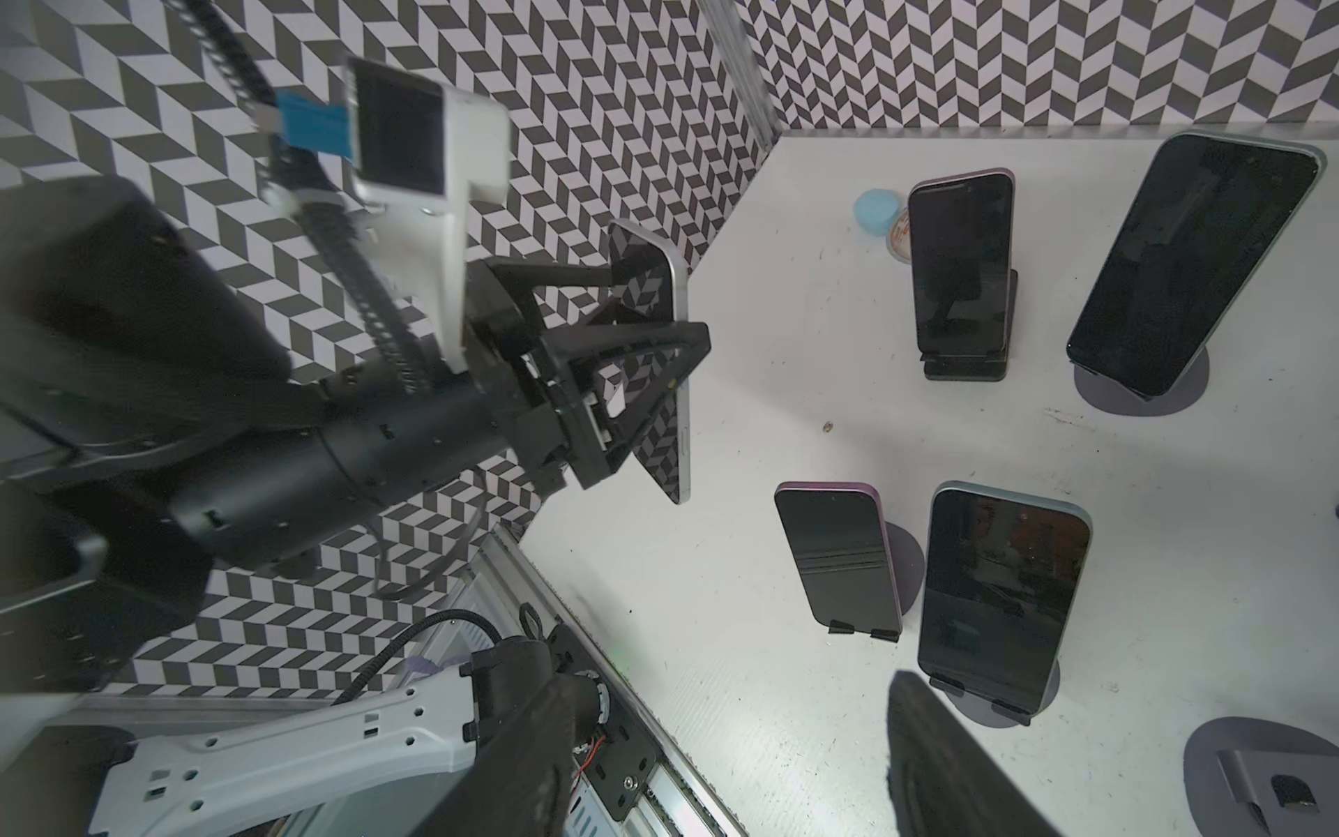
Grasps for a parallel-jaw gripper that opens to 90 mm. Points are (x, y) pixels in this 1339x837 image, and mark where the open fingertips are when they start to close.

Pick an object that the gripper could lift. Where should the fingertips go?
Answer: [[899, 227], [1031, 194]]

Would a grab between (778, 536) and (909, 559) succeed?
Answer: No

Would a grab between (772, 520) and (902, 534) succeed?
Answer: Yes

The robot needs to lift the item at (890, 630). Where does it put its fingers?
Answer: [[776, 521], [895, 536]]

